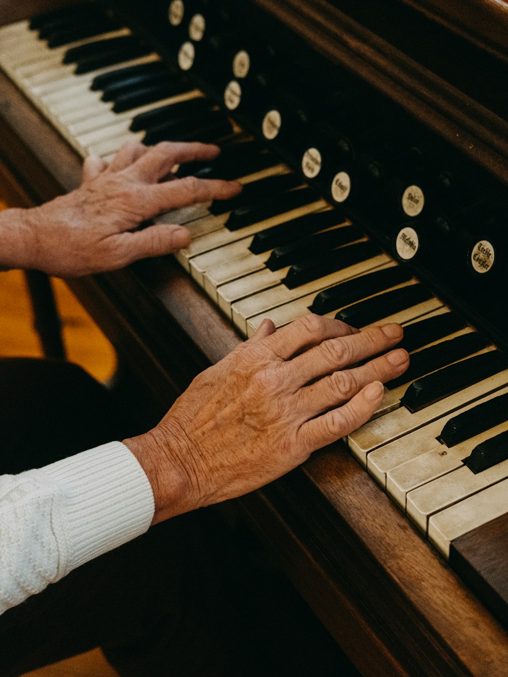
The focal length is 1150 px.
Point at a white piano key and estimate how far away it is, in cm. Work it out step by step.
Position in the image: (296, 293)
Endpoints: (232, 316), (388, 258)
Size in pixels = sqrt((388 - 232)^2 + (316 - 258)^2) = 166 px
Actual size: about 12.5 cm
Distance = focal length * actual size / size in pixels = 1150 * 12.5 / 166 = 86.6 cm
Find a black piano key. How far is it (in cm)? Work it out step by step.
Position in the image: (440, 356)
Endpoints: (385, 384), (484, 337)
Size in pixels = sqrt((484 - 385)^2 + (384 - 337)^2) = 110 px
Actual size: about 7.5 cm
Distance = focal length * actual size / size in pixels = 1150 * 7.5 / 110 = 78.4 cm
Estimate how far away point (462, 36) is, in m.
0.750
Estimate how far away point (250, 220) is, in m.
0.935
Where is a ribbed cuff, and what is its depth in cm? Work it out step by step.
Position in the image: (99, 502)
Endpoints: (64, 575), (116, 442)
Size in pixels = sqrt((116 - 64)^2 + (575 - 442)^2) = 143 px
Actual size: about 9.4 cm
Distance = focal length * actual size / size in pixels = 1150 * 9.4 / 143 = 75.6 cm
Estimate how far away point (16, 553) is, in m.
0.718
